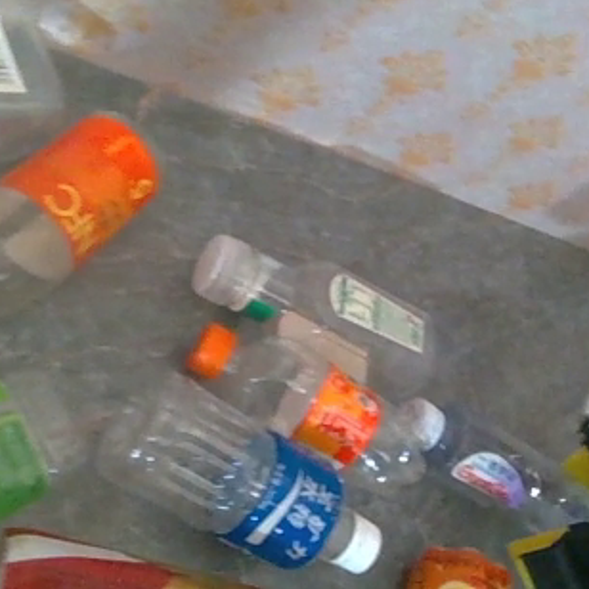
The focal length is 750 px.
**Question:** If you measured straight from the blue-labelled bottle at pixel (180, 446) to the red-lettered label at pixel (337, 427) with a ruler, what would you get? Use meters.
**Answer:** 0.108

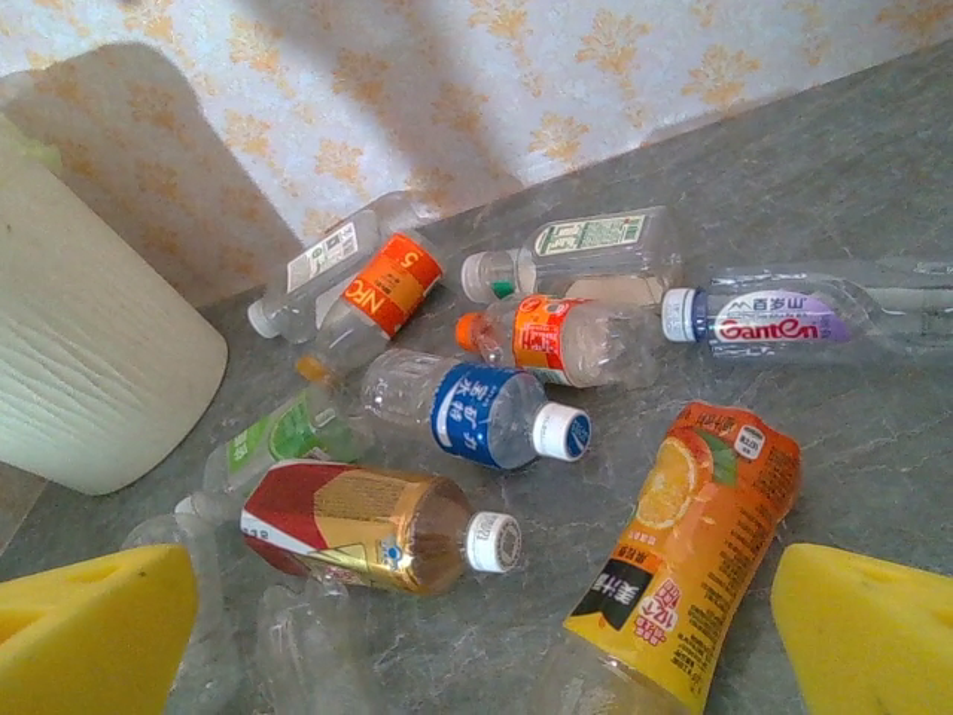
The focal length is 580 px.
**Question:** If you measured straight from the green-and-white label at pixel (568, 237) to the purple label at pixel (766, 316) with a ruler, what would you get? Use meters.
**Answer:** 0.147

